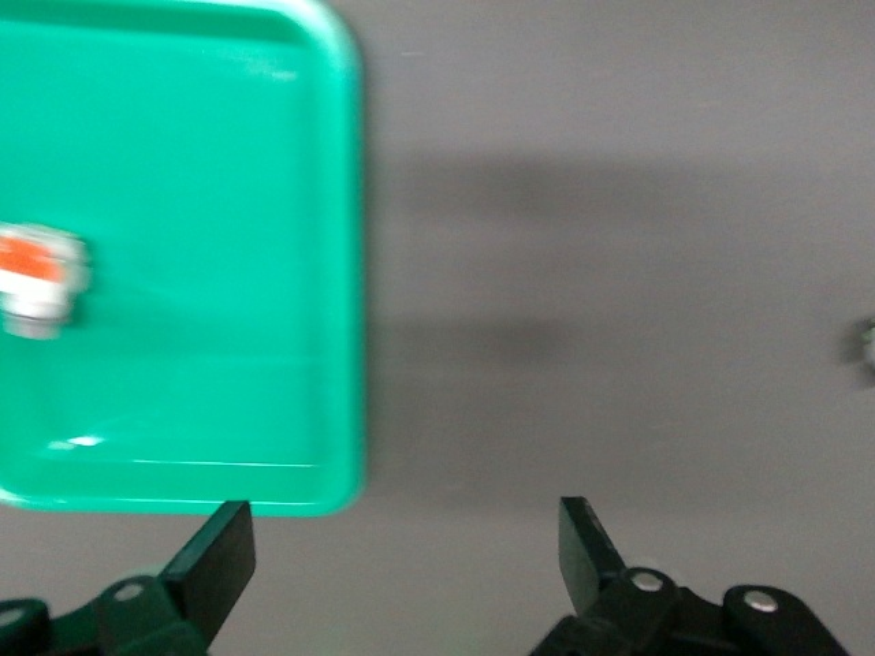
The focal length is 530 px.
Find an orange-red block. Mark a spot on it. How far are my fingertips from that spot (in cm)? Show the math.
Where the fingertips would meet: at (408, 534), depth ≈ 16.4 cm
Orange-red block: at (34, 280), depth ≈ 29.9 cm
Forward = object depth - fingertip depth = 29.9 - 16.4 = 13.5 cm
Right of the fingertips ≈ -22.2 cm
Down from the fingertips ≈ -9.3 cm
Distance = sqrt(forward^2 + right^2 + down^2) = sqrt(13.5^2 + (-22.2)^2 + (-9.3)^2) = 27.6 cm
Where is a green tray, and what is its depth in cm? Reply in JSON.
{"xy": [205, 163], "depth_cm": 30.1}
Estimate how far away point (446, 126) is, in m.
0.297
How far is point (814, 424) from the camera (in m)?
0.399
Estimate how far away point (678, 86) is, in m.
0.291
